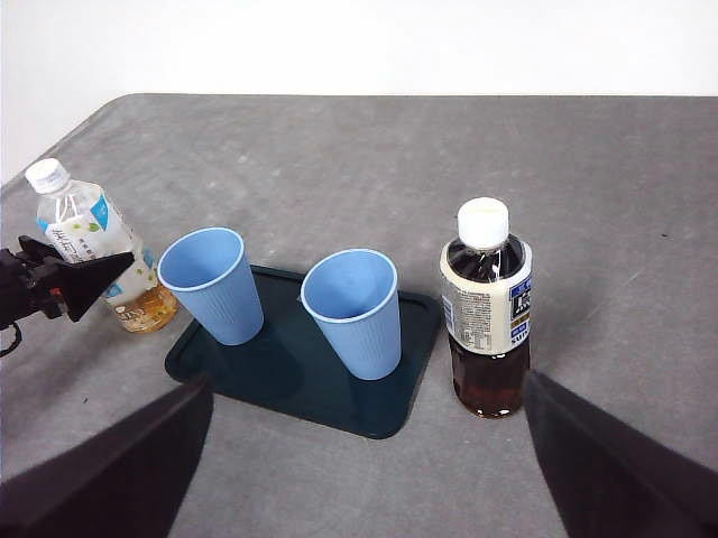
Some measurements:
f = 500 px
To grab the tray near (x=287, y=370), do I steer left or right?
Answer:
My answer: left.
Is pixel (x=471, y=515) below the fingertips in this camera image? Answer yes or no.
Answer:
Yes.
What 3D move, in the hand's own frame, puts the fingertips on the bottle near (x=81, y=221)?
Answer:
It's 253 mm to the left, 52 mm down and 329 mm forward in the gripper's frame.
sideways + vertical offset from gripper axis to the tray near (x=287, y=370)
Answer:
The alignment correction needed for the tray near (x=287, y=370) in the end effector's frame is 79 mm to the left and 202 mm down.
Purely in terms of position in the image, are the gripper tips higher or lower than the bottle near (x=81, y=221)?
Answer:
In the image, the gripper tips appear lower than the bottle near (x=81, y=221).
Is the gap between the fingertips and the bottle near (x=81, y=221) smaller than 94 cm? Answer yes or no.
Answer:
Yes.
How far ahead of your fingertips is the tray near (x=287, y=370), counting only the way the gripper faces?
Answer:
322 mm more.
